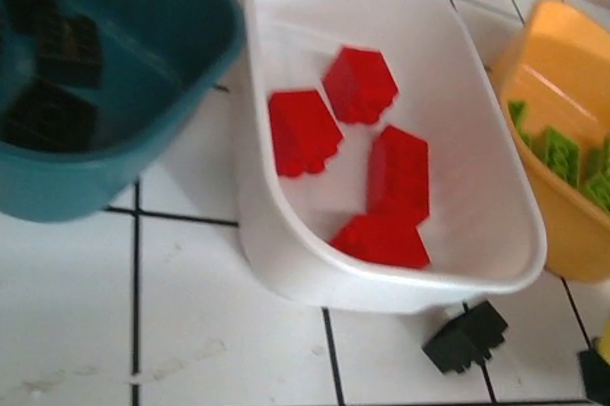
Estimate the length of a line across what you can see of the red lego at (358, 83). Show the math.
Real size ≈ 5.2 cm
Edges: (342, 47), (375, 121)
Apparent size = sqrt((375 - 342)^2 + (121 - 47)^2) = 81 px
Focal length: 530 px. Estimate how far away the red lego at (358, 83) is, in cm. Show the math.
Depth = focal length * real size / apparent size = 530 * 5.2 / 81 = 34.0 cm
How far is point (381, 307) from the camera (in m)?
0.268
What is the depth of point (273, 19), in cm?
36.7
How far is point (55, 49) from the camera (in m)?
0.268
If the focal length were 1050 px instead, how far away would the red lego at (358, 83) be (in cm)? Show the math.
Depth = focal length * real size / apparent size = 1050 * 5.2 / 81 = 67.4 cm
